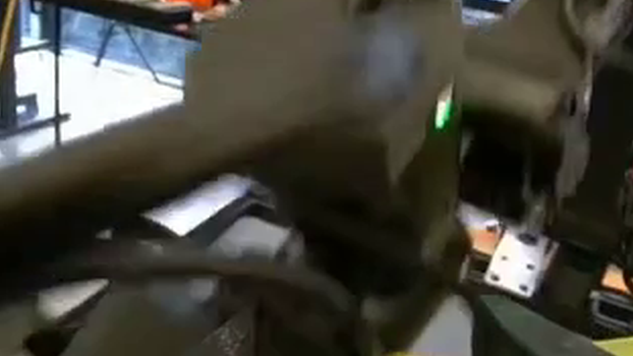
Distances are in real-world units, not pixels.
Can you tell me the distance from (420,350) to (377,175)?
0.47 meters

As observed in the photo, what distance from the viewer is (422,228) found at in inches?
7.17

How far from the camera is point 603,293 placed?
0.72m

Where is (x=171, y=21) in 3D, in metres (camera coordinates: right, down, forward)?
(-0.447, -0.480, 2.037)

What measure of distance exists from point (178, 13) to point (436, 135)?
200.3 cm

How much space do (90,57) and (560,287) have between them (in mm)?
3480

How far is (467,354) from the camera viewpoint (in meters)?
0.60

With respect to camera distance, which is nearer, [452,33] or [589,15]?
[452,33]

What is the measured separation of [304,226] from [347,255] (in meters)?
0.01

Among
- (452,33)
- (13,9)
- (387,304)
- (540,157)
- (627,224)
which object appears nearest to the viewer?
(452,33)

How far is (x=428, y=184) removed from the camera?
176 mm

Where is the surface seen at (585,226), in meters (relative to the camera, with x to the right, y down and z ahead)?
(0.253, 0.047, 0.631)

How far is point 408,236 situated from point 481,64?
11.0 centimetres

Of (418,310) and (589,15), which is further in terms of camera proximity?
(589,15)

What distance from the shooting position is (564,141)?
0.23m

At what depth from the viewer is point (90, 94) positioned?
3391mm

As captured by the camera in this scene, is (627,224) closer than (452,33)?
No

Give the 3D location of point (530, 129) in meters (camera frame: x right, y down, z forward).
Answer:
(0.070, -0.016, 0.221)

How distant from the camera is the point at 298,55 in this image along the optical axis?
15.8 centimetres

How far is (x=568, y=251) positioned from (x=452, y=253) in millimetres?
499

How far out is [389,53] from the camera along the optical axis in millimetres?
155

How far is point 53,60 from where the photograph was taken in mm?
3283

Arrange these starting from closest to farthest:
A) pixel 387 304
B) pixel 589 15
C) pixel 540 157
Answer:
pixel 387 304
pixel 540 157
pixel 589 15
